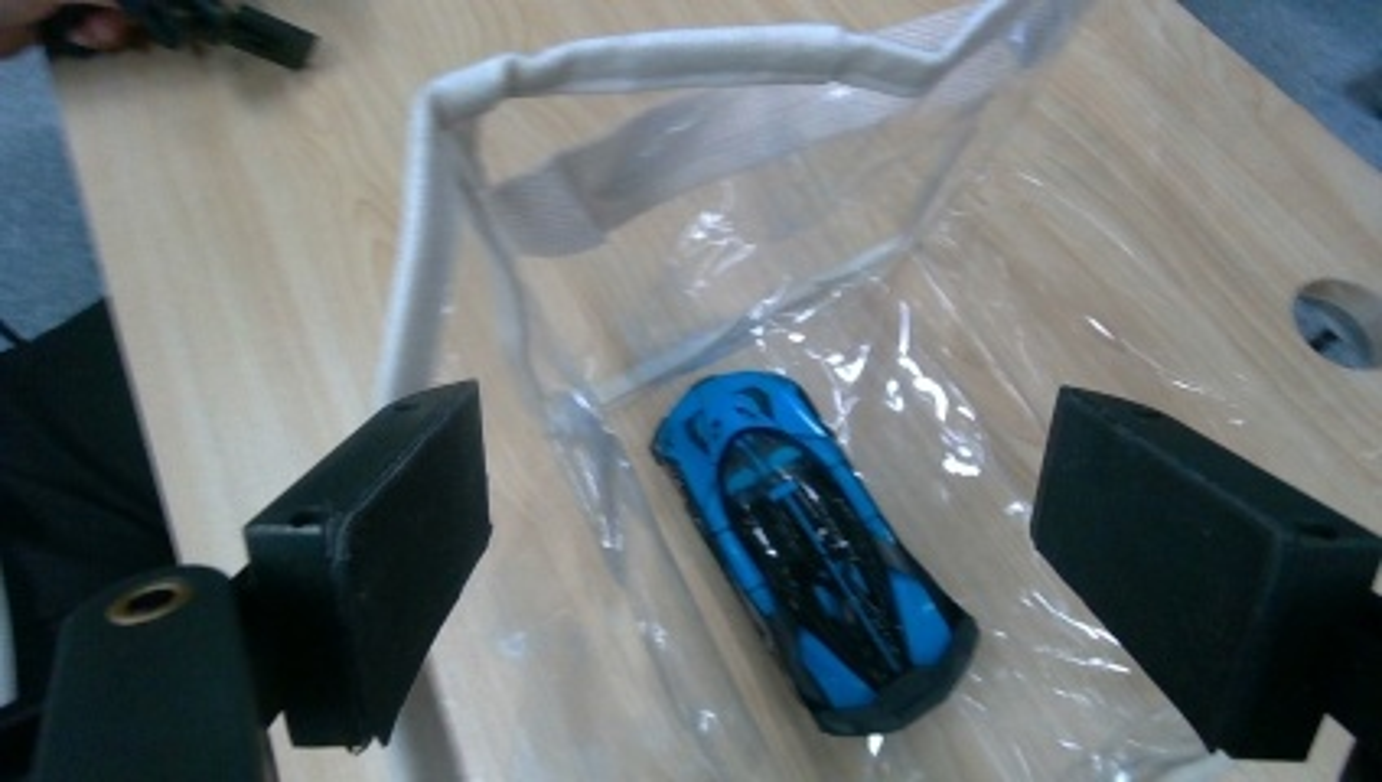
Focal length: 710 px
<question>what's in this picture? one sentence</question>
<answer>A robot gripper's black fingers are open on either side of a blue toy car in a clear plastic bag on a wooden-looking table.</answer>
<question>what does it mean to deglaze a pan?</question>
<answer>Loosening browned bits with liquid</answer>
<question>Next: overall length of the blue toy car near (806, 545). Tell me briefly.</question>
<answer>About 0.149m.</answer>
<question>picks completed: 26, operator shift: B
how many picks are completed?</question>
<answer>26 picks</answer>
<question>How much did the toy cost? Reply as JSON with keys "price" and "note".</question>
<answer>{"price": null, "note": "can't tell the price from a photo"}</answer>
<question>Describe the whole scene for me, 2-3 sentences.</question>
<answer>A blue and black toy car sits in a clear plastic bag with pale trim, on a light wood-grain table. Two black gripper fingers reach in from the left and right. Part of a hand by a dark object shows at the top left, with a blue-grey floor beyond the table.</answer>
